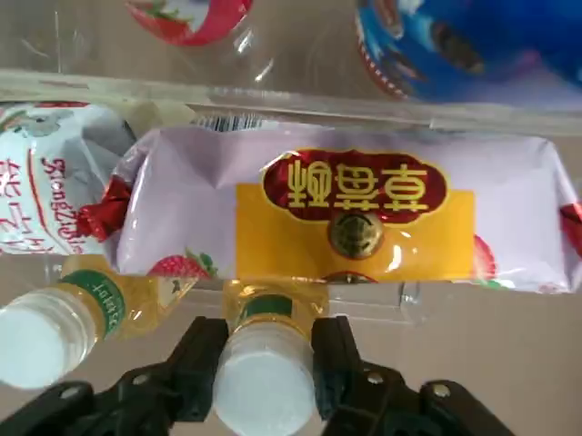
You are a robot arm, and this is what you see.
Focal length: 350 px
Distance of the juice bottle at (265, 380) from the lens?

113 millimeters or so.

Give me the direct distance from the juice bottle at (265, 380) to pixel (124, 369).

I'd say 281 millimeters.

Where along the depth axis is pixel (124, 369), counting from the camera?

That's 332 millimeters.

How far is pixel (522, 320) from where the picture was taken?

Around 312 millimeters.

pixel (105, 405) vs pixel (127, 213), which is further away

Pixel (127, 213) is the farther one.

Compare the depth of pixel (43, 366) and pixel (275, 418); which is closer to the camera?

pixel (275, 418)

Next, the distance between pixel (43, 366) and pixel (536, 319).

Roughly 364 millimeters.

Give me the range from the camera to pixel (536, 319).

Roughly 311 millimeters from the viewpoint.

